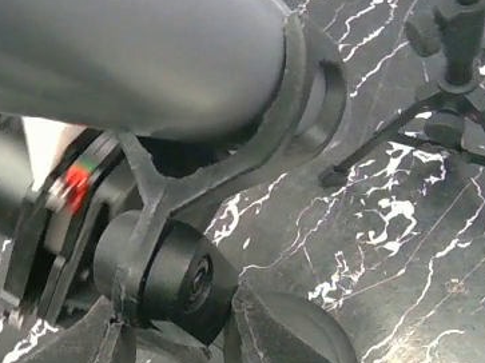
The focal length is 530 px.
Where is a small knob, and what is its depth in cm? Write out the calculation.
Position in the image: (422, 31)
Edge pixels: (414, 16), (433, 53)
Size in pixels = √((433 − 414)² + (53 − 16)²) = 42 px
Physical size ≈ 2.0 cm
Depth = focal length × physical size ÷ size in pixels = 530 × 2.0 ÷ 42 = 25.2 cm
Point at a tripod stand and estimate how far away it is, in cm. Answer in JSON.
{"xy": [456, 98], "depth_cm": 29.9}
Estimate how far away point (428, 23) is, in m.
0.25
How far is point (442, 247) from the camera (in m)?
0.36
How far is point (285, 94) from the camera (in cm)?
10.2
